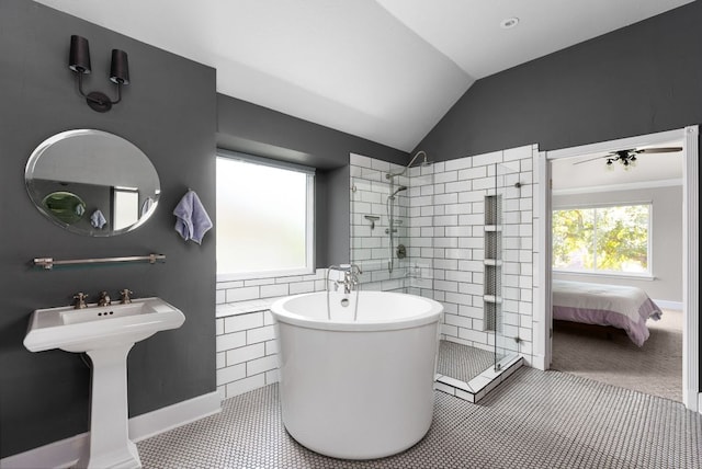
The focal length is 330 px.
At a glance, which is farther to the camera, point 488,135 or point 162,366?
point 488,135

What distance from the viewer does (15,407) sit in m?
1.66

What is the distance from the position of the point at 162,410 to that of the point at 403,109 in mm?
3338

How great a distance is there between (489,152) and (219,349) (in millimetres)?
3160

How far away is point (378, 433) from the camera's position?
1782 mm

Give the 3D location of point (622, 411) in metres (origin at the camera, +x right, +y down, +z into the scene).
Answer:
(1.95, 1.27, 2.34)

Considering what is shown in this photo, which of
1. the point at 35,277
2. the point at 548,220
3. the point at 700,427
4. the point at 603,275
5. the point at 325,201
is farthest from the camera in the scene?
the point at 603,275

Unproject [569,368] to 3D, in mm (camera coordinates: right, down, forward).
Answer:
(2091, 1284, 3113)

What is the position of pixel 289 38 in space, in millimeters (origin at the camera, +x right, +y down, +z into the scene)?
(-454, -1434, 2387)

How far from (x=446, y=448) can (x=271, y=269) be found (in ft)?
7.24

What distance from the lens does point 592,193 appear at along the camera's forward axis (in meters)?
6.61

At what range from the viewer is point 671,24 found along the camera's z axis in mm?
2439

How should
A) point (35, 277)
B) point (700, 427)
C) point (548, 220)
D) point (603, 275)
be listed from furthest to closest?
1. point (603, 275)
2. point (548, 220)
3. point (700, 427)
4. point (35, 277)

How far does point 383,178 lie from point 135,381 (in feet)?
8.83

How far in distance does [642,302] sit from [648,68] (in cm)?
294

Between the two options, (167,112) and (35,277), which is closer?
(35,277)

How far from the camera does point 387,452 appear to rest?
1801mm

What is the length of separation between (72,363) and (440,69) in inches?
144

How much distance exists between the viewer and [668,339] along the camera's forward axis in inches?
161

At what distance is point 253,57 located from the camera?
242 centimetres

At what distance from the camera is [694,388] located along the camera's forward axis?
7.60 feet

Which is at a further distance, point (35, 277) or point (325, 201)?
point (325, 201)

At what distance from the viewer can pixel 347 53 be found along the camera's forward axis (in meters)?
2.65
